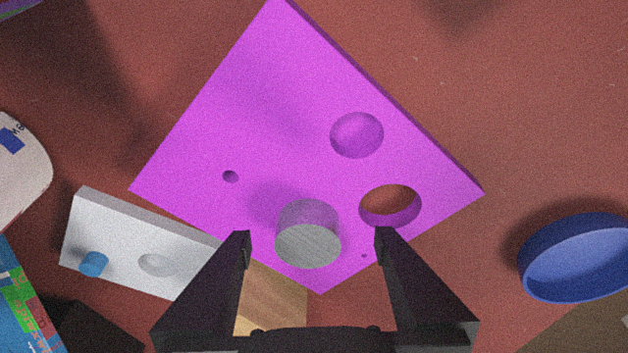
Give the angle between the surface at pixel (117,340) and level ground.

Approximately 90°

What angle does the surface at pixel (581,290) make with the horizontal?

Approximately 82°

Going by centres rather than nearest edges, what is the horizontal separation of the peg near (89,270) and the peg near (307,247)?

Approximately 166mm

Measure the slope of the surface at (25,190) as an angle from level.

Approximately 90°

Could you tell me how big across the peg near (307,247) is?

Approximately 41mm

